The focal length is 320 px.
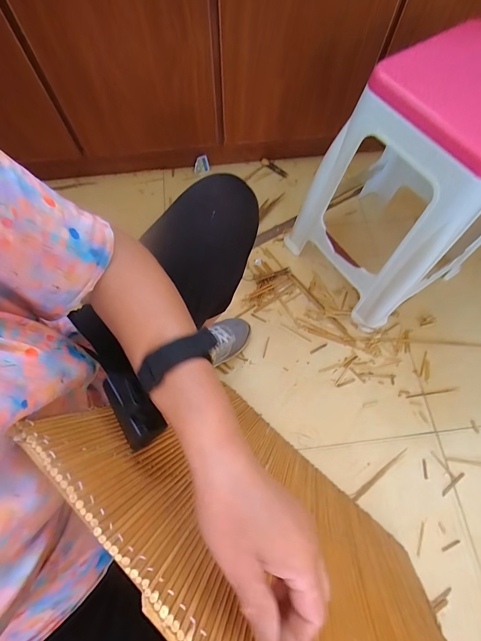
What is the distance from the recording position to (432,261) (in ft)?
1.892

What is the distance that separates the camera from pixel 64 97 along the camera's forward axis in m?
0.702

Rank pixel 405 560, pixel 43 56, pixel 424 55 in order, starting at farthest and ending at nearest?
pixel 43 56
pixel 405 560
pixel 424 55

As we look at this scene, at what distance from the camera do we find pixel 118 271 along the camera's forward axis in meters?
0.289

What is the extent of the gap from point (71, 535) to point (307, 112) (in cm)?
88.7

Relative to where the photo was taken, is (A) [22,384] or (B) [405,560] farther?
(B) [405,560]

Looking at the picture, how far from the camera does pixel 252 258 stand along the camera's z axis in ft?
2.730

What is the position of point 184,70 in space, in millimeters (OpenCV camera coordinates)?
(-121, -538, 682)

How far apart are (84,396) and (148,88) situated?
71.1 centimetres

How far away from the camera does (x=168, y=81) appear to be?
0.710 metres

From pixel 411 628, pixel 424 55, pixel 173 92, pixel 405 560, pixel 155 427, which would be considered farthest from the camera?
pixel 173 92

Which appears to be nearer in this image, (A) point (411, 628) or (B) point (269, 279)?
(A) point (411, 628)

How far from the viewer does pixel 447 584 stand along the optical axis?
1.961 ft

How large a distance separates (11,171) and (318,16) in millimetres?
456

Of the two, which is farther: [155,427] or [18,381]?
[155,427]

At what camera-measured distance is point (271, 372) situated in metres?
0.746

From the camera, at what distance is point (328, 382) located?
0.737 m

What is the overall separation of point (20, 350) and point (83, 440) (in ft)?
0.304

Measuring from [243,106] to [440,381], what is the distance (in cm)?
82.7

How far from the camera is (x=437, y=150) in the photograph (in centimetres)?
44.4

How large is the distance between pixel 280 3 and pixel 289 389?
0.657 m

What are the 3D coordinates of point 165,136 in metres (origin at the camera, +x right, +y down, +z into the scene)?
(-0.196, -0.480, 0.827)

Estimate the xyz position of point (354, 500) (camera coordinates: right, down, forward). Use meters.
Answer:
(0.234, 0.369, 0.648)
